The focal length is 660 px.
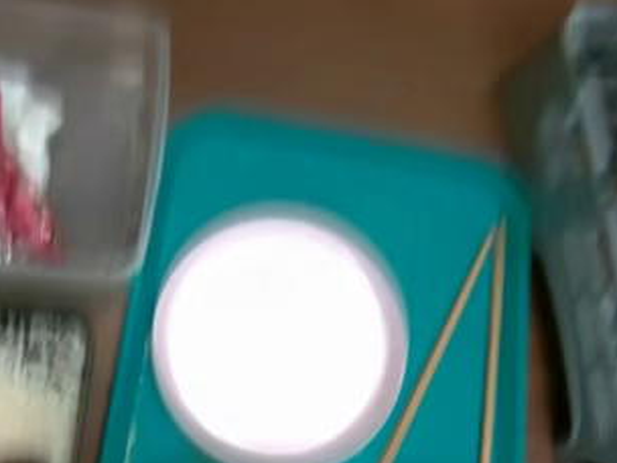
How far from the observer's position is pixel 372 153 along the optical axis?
553 millimetres

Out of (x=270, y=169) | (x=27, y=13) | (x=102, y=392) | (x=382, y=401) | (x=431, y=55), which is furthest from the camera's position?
(x=431, y=55)

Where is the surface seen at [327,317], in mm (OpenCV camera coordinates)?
(13, 66, 505)

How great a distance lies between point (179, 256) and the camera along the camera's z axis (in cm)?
49.6

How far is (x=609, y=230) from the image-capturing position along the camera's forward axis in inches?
18.97

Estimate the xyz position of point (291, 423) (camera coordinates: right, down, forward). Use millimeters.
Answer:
(-13, 139, 475)

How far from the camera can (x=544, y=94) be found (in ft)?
1.775

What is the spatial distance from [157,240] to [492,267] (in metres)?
0.272

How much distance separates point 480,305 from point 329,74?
0.232 meters

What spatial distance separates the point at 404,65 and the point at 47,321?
0.374m

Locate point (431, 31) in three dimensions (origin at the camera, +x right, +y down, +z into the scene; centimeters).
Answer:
(11.0, -18.1, 62.0)

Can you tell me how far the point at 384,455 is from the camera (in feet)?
1.595

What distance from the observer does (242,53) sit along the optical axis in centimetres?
56.8

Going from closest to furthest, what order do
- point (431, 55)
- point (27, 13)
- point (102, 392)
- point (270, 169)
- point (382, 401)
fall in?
point (27, 13)
point (102, 392)
point (382, 401)
point (270, 169)
point (431, 55)

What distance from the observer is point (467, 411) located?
51.4 centimetres

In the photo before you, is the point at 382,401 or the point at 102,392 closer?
the point at 102,392

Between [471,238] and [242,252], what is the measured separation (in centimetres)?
19.4

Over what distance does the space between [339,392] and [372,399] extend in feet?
0.080

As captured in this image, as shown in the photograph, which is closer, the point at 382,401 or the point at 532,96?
the point at 382,401

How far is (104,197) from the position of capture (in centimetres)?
49.6

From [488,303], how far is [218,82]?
286 millimetres

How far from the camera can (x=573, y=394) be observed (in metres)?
0.505

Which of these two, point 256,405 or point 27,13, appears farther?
point 256,405
